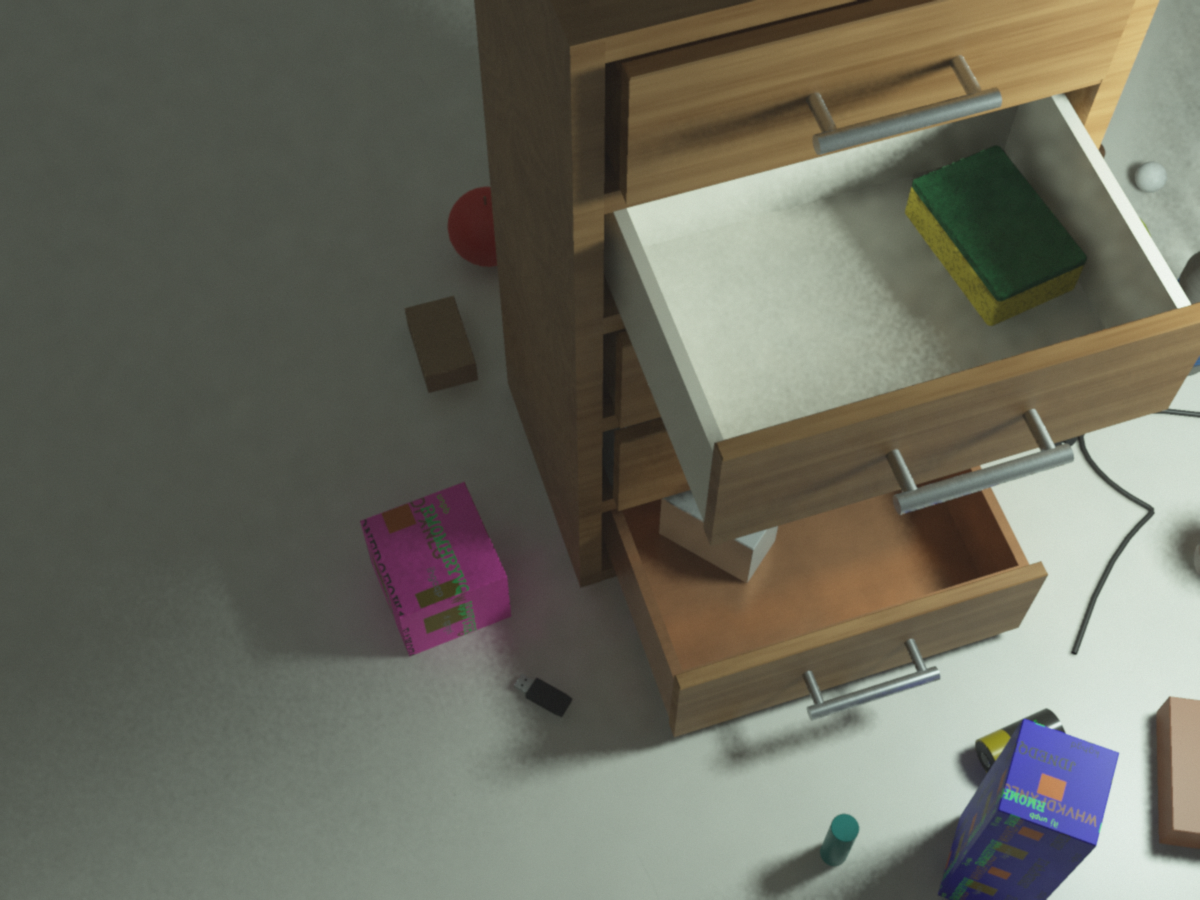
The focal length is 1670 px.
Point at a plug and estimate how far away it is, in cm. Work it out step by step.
Location: (544, 694)
Endpoints: (518, 680), (567, 708)
Apparent size = sqrt((567 - 518)^2 + (708 - 680)^2) = 56 px
Real size ≈ 4.5 cm
Distance = focal length * real size / apparent size = 1670 * 4.5 / 56 = 134.2 cm
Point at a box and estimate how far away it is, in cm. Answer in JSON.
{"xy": [1030, 817], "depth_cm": 104.8}
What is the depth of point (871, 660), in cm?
126.9
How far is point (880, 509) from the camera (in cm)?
136.8
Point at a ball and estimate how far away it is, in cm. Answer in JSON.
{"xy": [1150, 177], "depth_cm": 153.0}
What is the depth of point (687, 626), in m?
1.317
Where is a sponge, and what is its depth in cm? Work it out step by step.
Location: (994, 235)
Endpoints: (945, 166), (1045, 301)
Apparent size = sqrt((1045 - 945)^2 + (301 - 166)^2) = 168 px
Real size ≈ 10.4 cm
Distance = focal length * real size / apparent size = 1670 * 10.4 / 168 = 103.4 cm
